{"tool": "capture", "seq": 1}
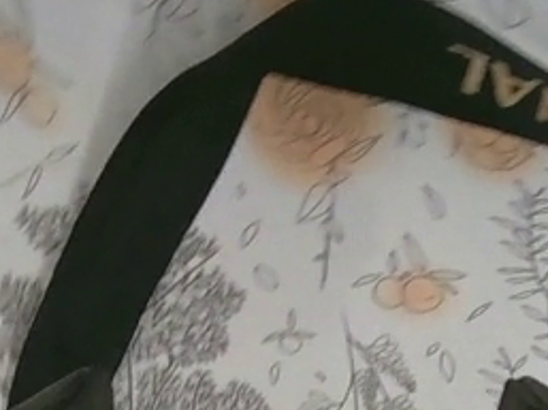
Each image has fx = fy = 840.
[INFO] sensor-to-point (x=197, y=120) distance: 0.19 m
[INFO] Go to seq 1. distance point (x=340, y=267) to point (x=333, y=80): 0.05 m
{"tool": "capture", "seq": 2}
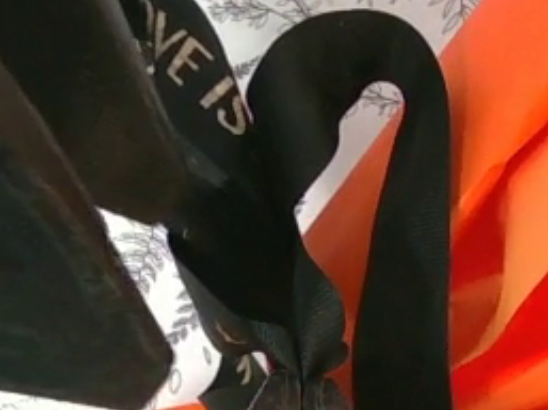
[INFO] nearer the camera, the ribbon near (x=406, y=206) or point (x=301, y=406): point (x=301, y=406)
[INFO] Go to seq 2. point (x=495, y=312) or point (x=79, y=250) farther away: point (x=495, y=312)
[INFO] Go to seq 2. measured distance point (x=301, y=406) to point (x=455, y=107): 0.08 m
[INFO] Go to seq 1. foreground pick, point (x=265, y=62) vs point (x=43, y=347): point (x=265, y=62)
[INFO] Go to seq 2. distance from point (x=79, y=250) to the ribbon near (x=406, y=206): 0.08 m
